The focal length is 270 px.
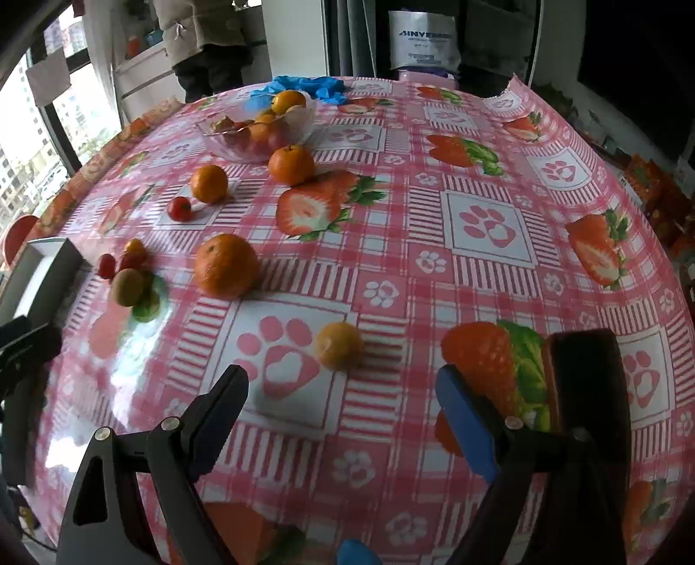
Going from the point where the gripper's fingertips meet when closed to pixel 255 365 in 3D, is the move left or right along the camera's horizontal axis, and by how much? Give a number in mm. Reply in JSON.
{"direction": "left", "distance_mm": 46}

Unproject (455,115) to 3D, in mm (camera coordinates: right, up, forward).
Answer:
(171, 271, 305)

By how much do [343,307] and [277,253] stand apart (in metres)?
0.06

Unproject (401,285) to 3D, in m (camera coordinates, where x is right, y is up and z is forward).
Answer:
(0.035, 0.007, 0.154)

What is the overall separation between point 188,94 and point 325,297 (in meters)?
1.42

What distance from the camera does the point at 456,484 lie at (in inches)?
3.74

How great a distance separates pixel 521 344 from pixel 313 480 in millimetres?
134

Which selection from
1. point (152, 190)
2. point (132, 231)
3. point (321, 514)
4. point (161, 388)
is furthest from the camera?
point (152, 190)

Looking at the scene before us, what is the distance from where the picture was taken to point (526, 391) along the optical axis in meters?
0.12

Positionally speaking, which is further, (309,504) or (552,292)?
(552,292)

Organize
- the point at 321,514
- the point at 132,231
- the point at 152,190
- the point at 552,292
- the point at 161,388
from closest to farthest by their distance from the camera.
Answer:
the point at 321,514
the point at 161,388
the point at 552,292
the point at 132,231
the point at 152,190

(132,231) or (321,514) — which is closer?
(321,514)

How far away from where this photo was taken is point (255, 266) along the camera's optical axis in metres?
0.15

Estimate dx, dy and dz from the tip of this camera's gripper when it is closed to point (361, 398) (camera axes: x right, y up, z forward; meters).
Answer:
(0.009, -0.012, -0.007)

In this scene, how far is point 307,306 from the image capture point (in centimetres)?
14.9

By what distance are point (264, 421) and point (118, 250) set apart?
0.728 ft

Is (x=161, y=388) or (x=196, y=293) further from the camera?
(x=196, y=293)

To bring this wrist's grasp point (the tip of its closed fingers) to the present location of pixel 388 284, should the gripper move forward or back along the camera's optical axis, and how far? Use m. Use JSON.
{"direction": "forward", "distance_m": 0.026}

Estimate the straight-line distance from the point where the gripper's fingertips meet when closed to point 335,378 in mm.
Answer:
6

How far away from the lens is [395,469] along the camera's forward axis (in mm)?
103

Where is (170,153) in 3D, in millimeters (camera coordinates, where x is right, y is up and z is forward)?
(-254, 213, 294)

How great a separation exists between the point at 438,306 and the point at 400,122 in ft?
0.87

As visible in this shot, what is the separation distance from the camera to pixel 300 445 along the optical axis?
0.11 m

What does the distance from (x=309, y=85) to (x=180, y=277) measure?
39.0 centimetres

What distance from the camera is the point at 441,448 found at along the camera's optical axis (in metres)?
0.11

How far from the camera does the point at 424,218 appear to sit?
0.602 feet

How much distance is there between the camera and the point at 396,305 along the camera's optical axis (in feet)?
0.48
